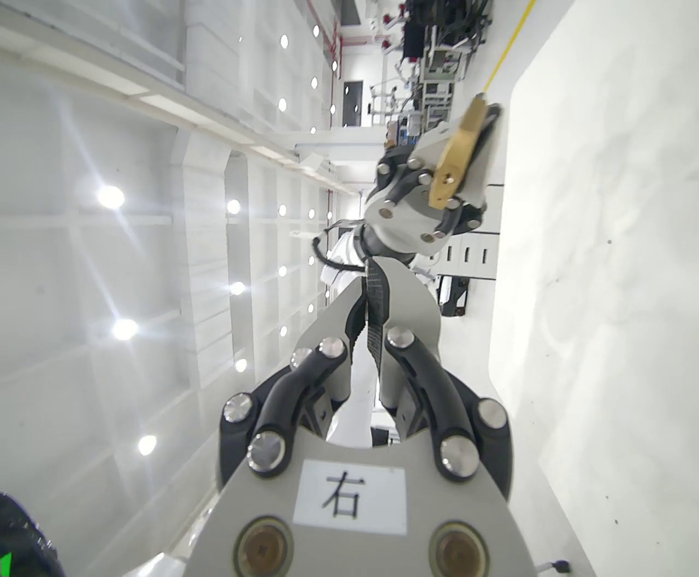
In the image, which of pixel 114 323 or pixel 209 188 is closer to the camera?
pixel 114 323

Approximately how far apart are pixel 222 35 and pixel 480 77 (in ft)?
11.386

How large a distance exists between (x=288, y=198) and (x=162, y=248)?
2.904m

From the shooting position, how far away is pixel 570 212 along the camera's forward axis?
29.9cm

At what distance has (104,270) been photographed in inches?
102.65

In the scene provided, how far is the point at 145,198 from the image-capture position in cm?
291.2

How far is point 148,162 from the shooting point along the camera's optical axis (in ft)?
9.521

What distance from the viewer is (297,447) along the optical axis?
61mm

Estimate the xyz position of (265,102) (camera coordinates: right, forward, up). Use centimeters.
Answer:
(-142.9, 423.1, 296.5)

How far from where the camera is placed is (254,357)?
15.792ft

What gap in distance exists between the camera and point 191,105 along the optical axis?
107.56 inches

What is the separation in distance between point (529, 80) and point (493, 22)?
12.906 feet

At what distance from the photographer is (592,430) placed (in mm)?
241

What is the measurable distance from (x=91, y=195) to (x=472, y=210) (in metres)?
3.584

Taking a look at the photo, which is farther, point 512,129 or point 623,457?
point 512,129

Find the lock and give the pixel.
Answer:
(457, 158)

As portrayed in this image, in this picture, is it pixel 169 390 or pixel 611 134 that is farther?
pixel 169 390

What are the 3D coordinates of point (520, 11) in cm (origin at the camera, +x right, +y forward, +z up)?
(151.6, 212.4, 242.5)
